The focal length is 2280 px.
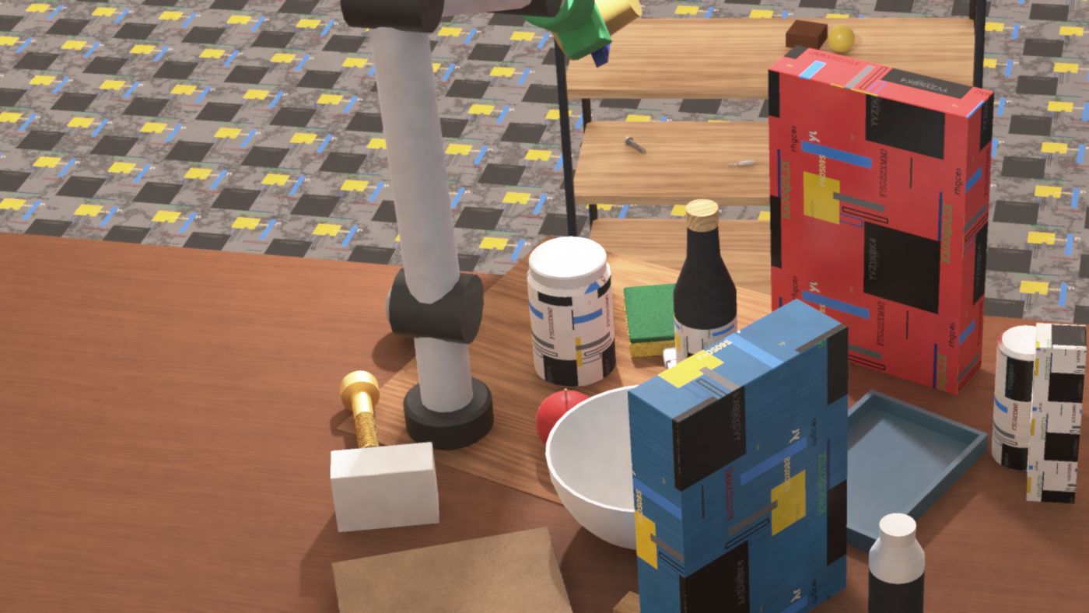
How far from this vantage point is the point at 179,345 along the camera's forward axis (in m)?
2.387

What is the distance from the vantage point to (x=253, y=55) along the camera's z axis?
4.958 metres

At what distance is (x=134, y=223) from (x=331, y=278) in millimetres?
2009

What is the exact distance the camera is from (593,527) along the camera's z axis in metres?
2.010

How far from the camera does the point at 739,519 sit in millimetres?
1855

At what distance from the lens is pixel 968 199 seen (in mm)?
2103

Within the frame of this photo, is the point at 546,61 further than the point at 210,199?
Yes

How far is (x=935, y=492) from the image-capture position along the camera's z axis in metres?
2.082

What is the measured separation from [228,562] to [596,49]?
739 millimetres

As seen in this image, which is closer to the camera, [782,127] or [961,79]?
[782,127]

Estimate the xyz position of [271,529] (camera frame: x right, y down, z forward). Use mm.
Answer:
(-254, 208, 2121)

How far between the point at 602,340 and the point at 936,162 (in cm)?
37.9

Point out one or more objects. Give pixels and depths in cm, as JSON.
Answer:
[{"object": "box", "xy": [1055, 412], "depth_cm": 202.1}]

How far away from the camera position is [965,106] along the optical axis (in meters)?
2.065

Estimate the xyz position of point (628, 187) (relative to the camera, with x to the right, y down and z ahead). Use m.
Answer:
(0.133, -0.190, 3.616)

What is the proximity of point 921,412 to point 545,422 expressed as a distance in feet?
1.177

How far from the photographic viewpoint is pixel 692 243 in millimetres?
2109

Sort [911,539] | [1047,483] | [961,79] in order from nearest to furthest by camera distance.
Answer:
1. [911,539]
2. [1047,483]
3. [961,79]
